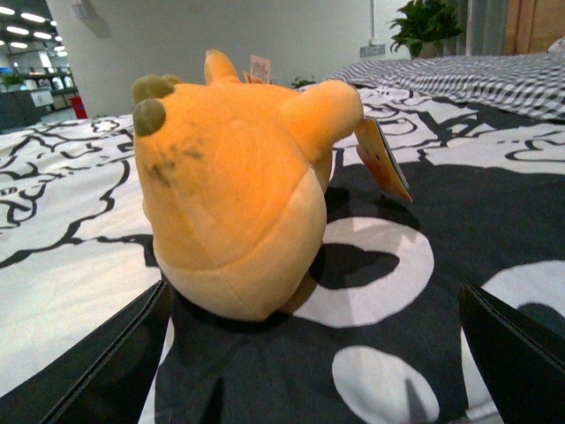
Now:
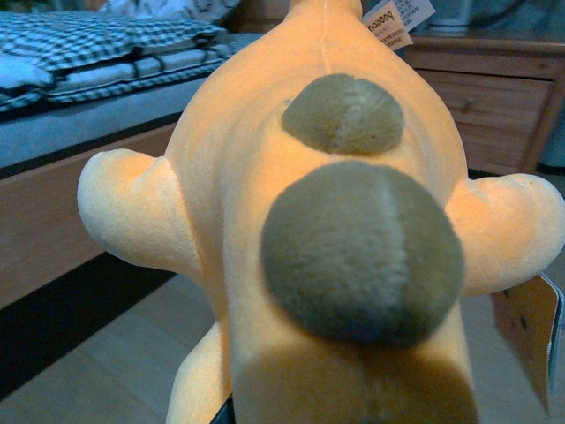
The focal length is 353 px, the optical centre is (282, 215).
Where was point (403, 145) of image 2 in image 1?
moved
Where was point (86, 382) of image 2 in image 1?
out of view
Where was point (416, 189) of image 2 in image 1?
moved
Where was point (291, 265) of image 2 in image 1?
moved
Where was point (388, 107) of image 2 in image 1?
moved
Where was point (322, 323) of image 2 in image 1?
on the gripper
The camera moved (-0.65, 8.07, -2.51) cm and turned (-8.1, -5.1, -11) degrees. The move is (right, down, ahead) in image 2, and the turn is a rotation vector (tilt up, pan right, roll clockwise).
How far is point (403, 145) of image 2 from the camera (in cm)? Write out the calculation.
In image 1: it moved, so can't triangulate
Depth ≈ 6.6 cm
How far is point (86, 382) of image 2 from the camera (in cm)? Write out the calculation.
In image 1: out of view, so can't triangulate
Depth ≈ 66.5 cm
